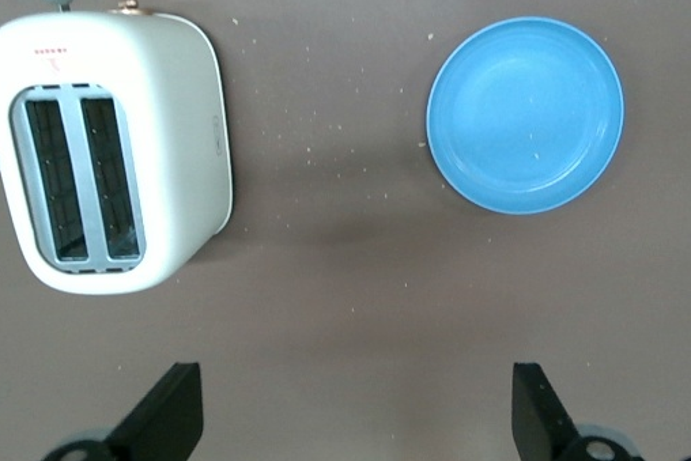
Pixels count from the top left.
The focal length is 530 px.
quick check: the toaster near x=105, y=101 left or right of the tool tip left
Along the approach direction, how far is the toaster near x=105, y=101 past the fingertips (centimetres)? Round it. 26 centimetres along the approach axis.
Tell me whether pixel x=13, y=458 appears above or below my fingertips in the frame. Pixel x=13, y=458 appears below the fingertips in the frame.
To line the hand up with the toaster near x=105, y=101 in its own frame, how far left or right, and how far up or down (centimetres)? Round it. Go 22 centimetres left and 10 centimetres up.
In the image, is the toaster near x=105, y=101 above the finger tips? Yes.
